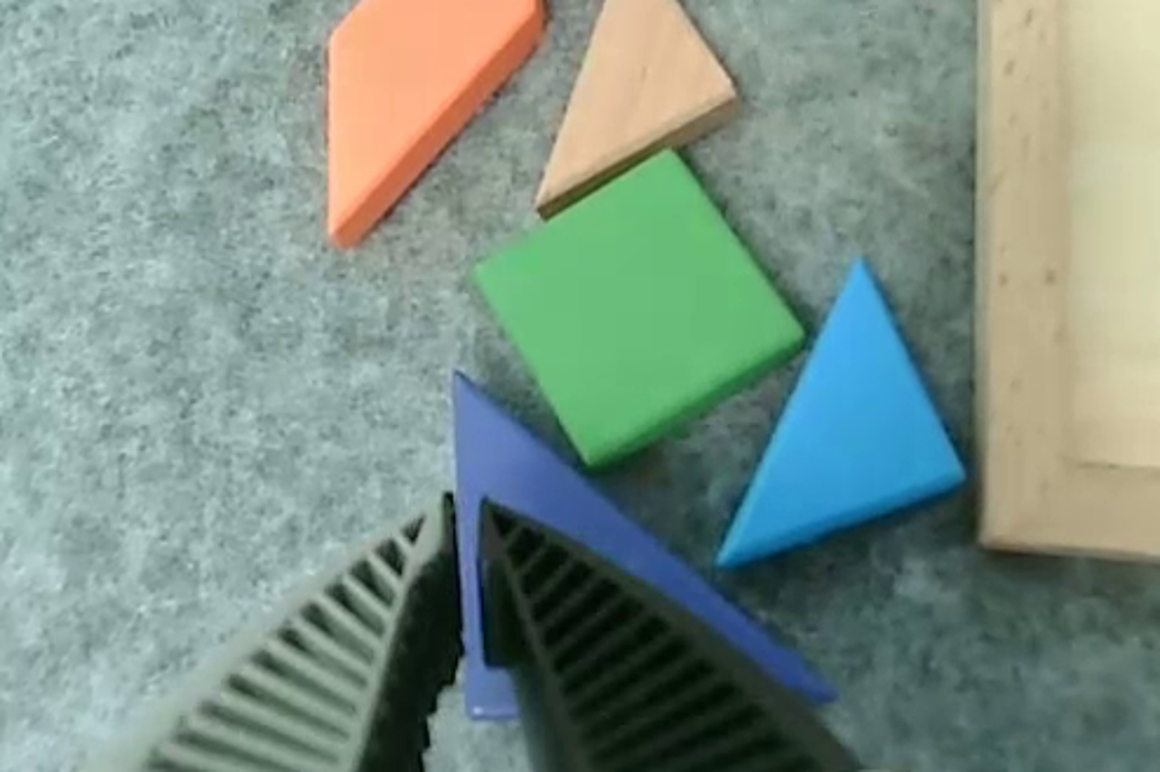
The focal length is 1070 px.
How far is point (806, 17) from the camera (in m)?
0.17
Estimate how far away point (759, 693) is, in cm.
8.8
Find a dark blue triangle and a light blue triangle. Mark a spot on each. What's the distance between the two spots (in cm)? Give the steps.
Dark blue triangle: at (508, 456), depth ≈ 13.8 cm
Light blue triangle: at (841, 432), depth ≈ 13.7 cm
Difference in the image plane ≈ 4.3 cm
Depth difference = 13.8 − 13.7 = 0.1 cm
Total distance = √(difference in the image plane² + depth difference²) = √(4.3² + 0.1²) = 4.3 cm
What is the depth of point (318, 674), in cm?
9.2
